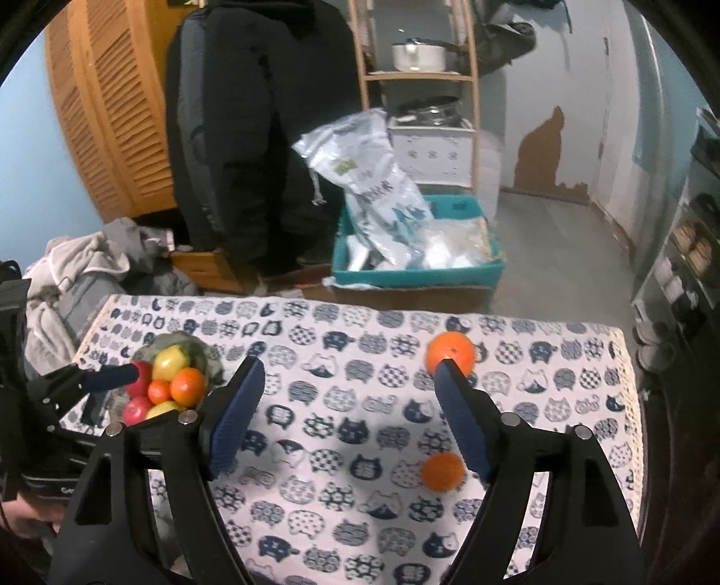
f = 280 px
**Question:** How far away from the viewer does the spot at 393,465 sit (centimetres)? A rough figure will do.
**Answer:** 29 cm

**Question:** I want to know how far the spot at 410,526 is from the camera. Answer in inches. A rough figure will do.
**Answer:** 9 in

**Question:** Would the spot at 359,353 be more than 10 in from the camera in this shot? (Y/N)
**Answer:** Y

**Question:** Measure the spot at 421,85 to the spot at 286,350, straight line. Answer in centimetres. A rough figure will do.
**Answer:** 92 cm

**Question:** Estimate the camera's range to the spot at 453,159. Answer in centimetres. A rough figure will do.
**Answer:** 63 cm

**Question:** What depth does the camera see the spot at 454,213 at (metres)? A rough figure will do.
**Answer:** 0.68 m

